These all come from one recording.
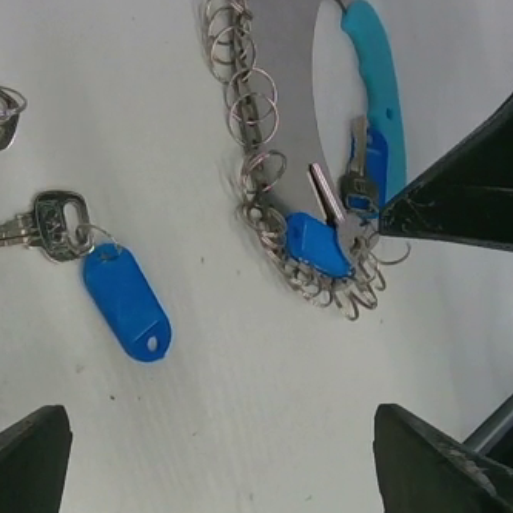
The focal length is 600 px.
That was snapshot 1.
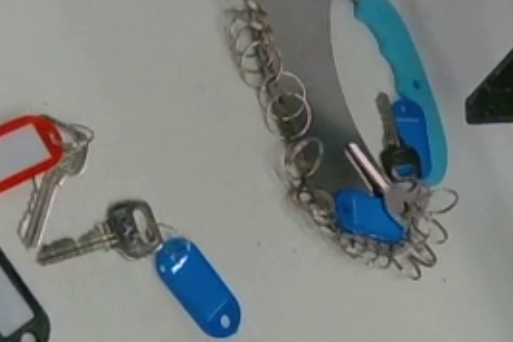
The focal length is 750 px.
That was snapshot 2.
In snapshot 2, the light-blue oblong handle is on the right.
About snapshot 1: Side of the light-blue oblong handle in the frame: right.
